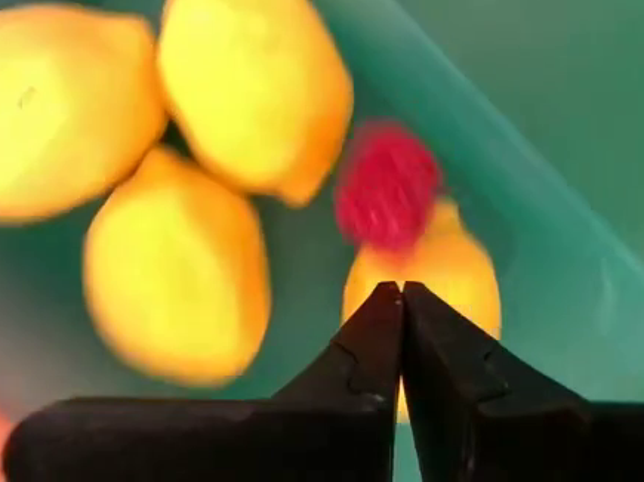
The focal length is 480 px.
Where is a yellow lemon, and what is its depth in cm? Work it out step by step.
Position in the image: (30, 114)
Edge pixels: (12, 7), (42, 218)
Size in the image = √((42 − 12)² + (218 − 7)²) = 213 px
Real size ≈ 5.3 cm
Distance = focal length × real size ÷ size in the image = 480 × 5.3 ÷ 213 = 11.9 cm
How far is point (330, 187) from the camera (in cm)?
16.7
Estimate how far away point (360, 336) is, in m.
0.078
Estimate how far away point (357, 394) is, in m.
0.061
